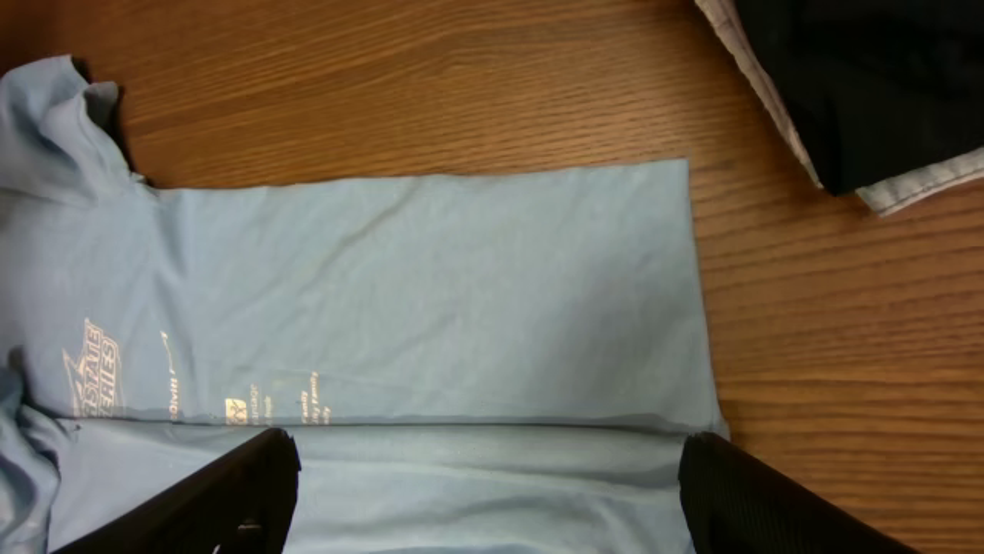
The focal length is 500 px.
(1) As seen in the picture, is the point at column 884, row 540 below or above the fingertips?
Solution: below
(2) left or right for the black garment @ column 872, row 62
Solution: right
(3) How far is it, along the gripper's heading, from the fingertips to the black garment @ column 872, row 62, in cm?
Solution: 10.1
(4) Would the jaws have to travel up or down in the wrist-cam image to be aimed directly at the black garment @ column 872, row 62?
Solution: up
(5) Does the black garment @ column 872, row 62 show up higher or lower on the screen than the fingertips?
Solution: higher
